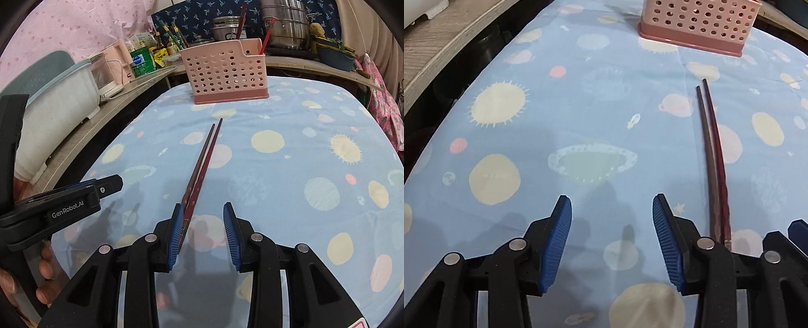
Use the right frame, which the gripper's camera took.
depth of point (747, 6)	23.6 centimetres
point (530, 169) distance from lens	18.7 centimetres
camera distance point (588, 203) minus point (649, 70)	-8.9 centimetres
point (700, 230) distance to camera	16.9 centimetres
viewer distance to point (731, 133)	22.2 centimetres
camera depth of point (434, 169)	17.7 centimetres
